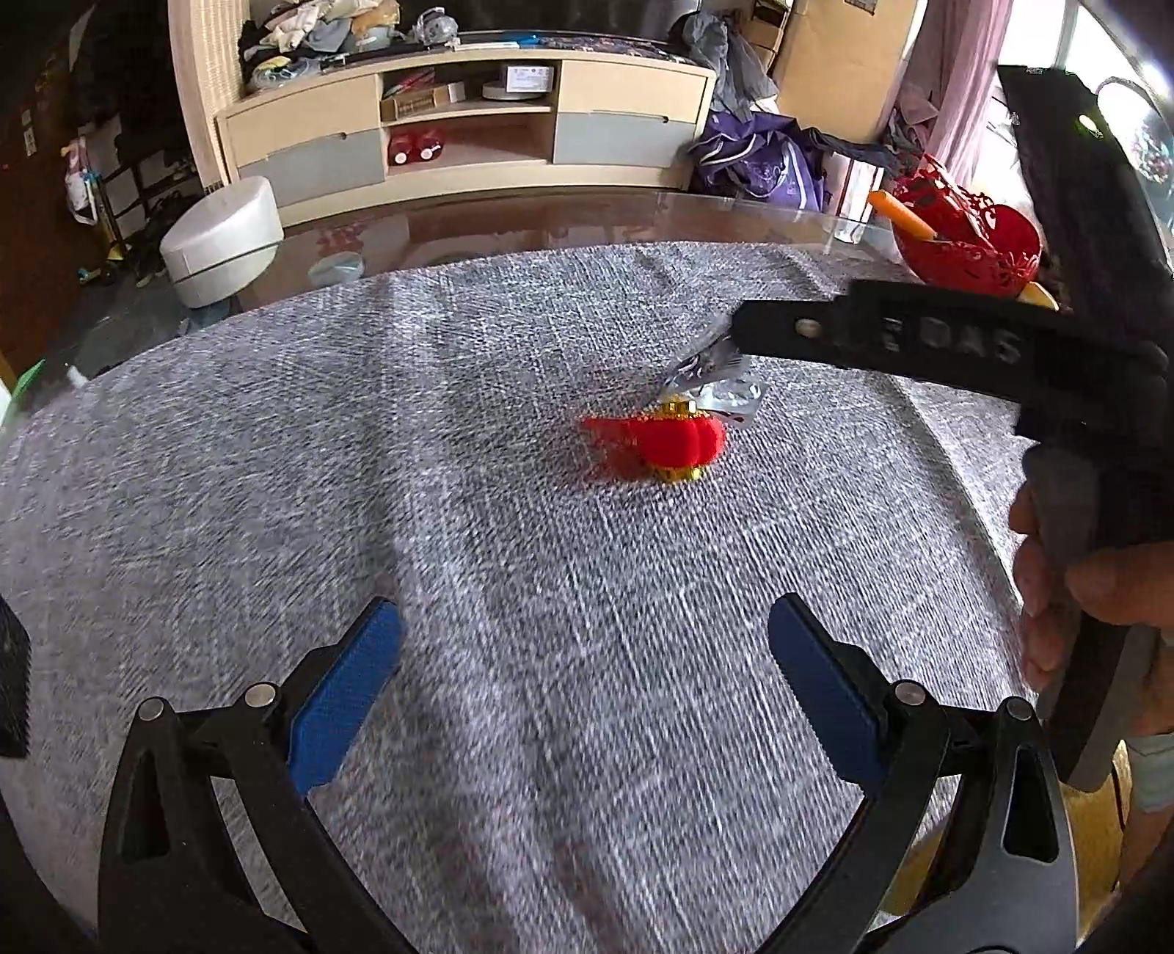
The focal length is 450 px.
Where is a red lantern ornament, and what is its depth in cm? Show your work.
Location: (674, 439)
Opposite edges: (639, 459), (672, 399)
Span in pixels = √((672 − 639)² + (459 − 399)²) = 68 px
Real span ≈ 2.9 cm
Distance from the camera = focal length × real span ÷ span in pixels = 450 × 2.9 ÷ 68 = 19.2 cm
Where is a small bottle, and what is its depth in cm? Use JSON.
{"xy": [401, 147], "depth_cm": 103.8}
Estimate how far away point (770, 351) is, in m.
0.135
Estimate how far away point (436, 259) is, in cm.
27.6
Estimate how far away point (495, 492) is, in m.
0.184
